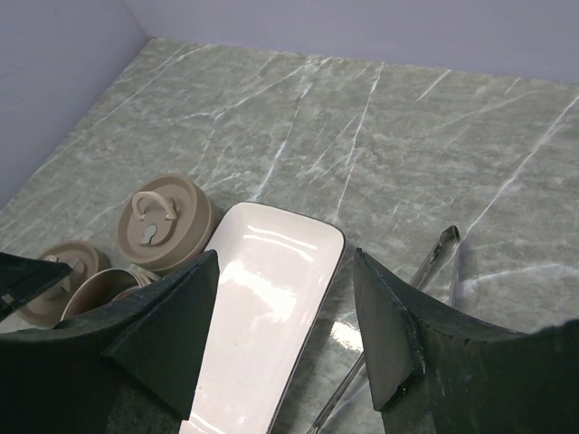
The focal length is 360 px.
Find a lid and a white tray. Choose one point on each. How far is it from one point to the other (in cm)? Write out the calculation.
Lid: at (166, 219), depth ~ 40.1 cm
White tray: at (280, 255), depth ~ 38.8 cm
Offset across the image ~ 13.6 cm
Depth offset = 40.1 - 38.8 = 1.3 cm
Straight-line distance = sqrt(offset across the image**2 + depth offset**2) = sqrt(13.6**2 + 1.3**2) = 13.7 cm
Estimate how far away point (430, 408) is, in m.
0.066
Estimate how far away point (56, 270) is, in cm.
42.5
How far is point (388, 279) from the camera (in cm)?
10.8
